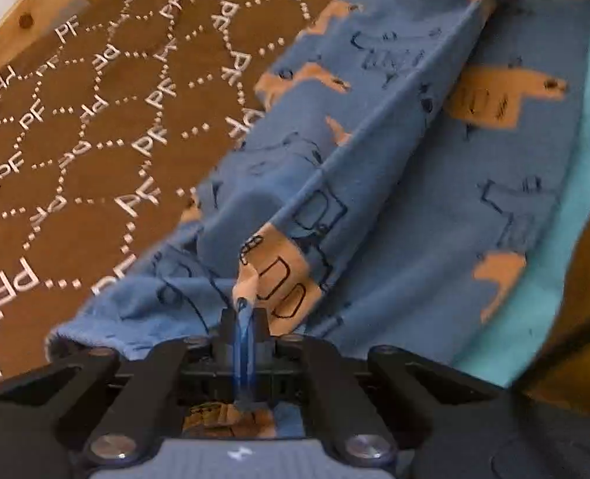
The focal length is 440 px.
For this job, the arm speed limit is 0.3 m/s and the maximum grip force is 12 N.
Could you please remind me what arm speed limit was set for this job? The arm speed limit is 0.3 m/s.
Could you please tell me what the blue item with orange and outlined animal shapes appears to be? A piece of printed fabric or clothing.
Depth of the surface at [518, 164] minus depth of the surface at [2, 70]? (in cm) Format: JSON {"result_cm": -19.6}
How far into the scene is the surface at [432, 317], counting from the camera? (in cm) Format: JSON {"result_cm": 18.2}
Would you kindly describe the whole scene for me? A dark gripper at the bottom of the view is at a piece of blue fabric printed with orange and black-outlined animal shapes. The fabric lies over a brown surface patterned with white letters and dotted lines. A strip of light turquoise material shows on the right.
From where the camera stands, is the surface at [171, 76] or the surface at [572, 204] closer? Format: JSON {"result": "surface at [572, 204]"}
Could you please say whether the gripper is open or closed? Closed, pinching the fabric.
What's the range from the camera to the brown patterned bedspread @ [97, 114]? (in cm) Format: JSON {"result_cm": 36.3}
